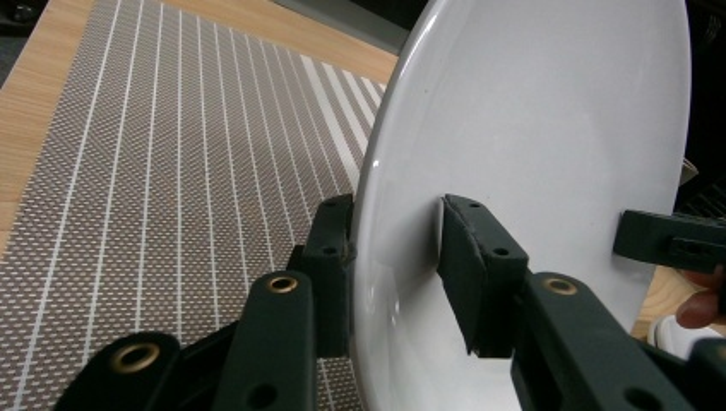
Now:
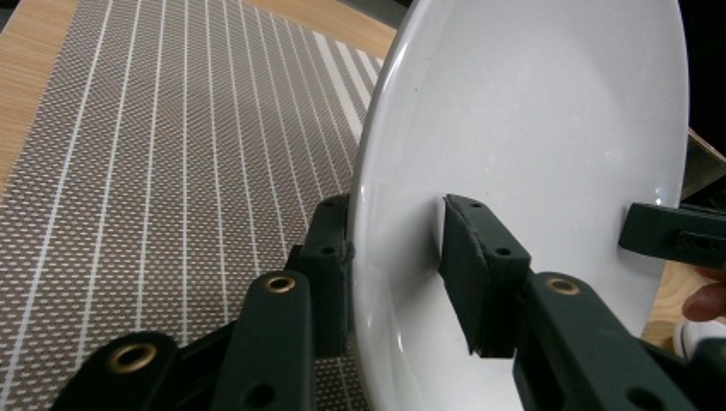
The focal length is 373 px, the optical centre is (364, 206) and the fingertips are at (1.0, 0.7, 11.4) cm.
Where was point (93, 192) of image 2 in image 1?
[95, 210]
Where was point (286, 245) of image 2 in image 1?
[274, 261]
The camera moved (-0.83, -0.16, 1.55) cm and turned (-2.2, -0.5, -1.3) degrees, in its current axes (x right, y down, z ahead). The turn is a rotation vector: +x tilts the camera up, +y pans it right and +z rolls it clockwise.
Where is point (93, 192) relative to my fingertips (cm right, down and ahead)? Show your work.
Same point in image 1: (95, 210)
Lens distortion: small
With the camera's turn undone = (95, 210) rotated by (2.2, 0.5, 1.3) degrees = (100, 190)
Disparity in x = 100 - 93 = 7 px, too small to triangulate
Depth ≈ 13.0 cm
Right of the camera = (x - centre x) × depth / focal length = (93 - 364) × 13.0 / 373 = -9.4 cm
Down from the camera = (y - centre y) × depth / focal length = (192 - 206) × 13.0 / 373 = -0.5 cm
Offset = (right, down, depth) - fingertips = (-9.4, -0.5, 13.0) - (1.0, 0.7, 11.4) = (-10.4, -1.2, 1.6) cm
Would closing now pinch that exact spot? no
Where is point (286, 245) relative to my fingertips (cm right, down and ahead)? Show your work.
Same point in image 1: (274, 261)
Lens distortion: small, but there's too little parallax to triangulate reliably
Depth ≈ 15.8 cm
Right of the camera = (x - centre x) × depth / focal length = (286 - 364) × 15.8 / 373 = -3.3 cm
Down from the camera = (y - centre y) × depth / focal length = (245 - 206) × 15.8 / 373 = 1.7 cm
Offset = (right, down, depth) - fingertips = (-3.3, 1.7, 15.8) - (1.0, 0.7, 11.4) = (-4.3, 1.0, 4.4) cm
Would closing now pinch that exact spot? no
